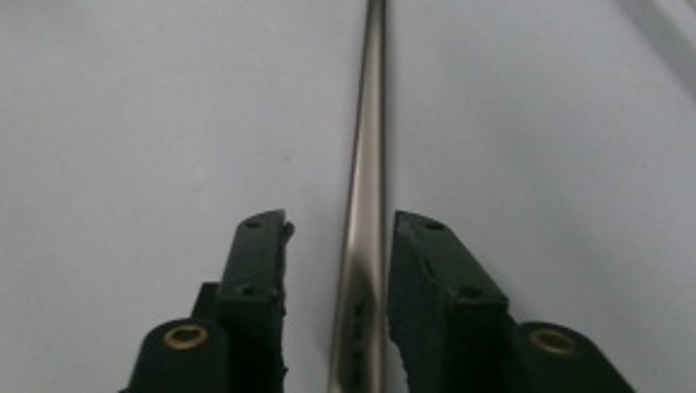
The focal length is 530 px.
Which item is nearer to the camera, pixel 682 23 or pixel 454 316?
pixel 454 316

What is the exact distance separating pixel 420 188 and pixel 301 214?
0.03 m

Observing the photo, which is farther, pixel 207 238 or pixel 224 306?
pixel 207 238

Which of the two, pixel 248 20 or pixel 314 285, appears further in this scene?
pixel 248 20

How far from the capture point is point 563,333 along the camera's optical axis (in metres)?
0.07

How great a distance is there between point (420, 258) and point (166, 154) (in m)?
0.09

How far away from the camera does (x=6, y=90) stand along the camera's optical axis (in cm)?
14.6

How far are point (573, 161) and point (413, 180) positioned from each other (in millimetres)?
40

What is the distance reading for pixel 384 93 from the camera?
0.475ft

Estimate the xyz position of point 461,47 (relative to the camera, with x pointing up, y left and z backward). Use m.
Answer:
(0.040, -0.030, -0.149)

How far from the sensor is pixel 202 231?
0.439 ft

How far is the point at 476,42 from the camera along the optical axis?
0.490ft

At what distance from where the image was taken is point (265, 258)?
0.08m

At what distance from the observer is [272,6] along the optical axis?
15.3cm

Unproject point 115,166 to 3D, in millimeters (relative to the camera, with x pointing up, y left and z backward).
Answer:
(8, 64, -139)

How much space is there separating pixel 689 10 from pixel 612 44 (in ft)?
0.07

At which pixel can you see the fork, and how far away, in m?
[364,224], 0.135 m

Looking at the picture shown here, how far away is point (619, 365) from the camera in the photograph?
0.412ft
